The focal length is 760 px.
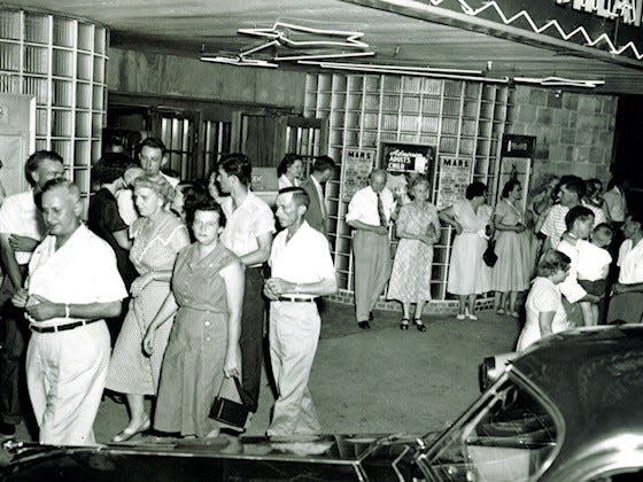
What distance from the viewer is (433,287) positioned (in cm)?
1105

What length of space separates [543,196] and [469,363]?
12.8ft

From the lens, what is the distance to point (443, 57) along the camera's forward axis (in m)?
8.70

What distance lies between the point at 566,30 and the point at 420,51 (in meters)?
1.88

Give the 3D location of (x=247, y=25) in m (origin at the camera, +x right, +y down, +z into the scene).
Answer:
(-0.68, -1.97, 6.95)

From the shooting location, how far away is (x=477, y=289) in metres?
10.7

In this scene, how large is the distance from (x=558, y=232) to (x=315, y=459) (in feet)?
20.7

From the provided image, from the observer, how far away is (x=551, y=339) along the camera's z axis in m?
3.49

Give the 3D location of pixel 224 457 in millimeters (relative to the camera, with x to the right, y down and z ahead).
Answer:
(-439, 979, 3438)

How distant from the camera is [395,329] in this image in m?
9.86

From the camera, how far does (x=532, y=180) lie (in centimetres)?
1209

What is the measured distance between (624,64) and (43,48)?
5.66 meters

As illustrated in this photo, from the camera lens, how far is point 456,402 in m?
7.28

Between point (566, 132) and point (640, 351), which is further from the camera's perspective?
point (566, 132)

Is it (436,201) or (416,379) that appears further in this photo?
(436,201)

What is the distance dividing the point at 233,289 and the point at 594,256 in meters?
3.74

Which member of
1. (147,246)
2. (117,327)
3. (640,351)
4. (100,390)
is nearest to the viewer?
(640,351)

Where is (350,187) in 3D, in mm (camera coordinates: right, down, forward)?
(425, -776, 11076)

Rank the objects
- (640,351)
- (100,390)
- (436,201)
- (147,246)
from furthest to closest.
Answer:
(436,201) → (147,246) → (100,390) → (640,351)

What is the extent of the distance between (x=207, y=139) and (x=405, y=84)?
9.46 ft

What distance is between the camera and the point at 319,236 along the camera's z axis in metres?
5.75

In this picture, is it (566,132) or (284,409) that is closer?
(284,409)

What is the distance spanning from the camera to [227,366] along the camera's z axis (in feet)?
17.1
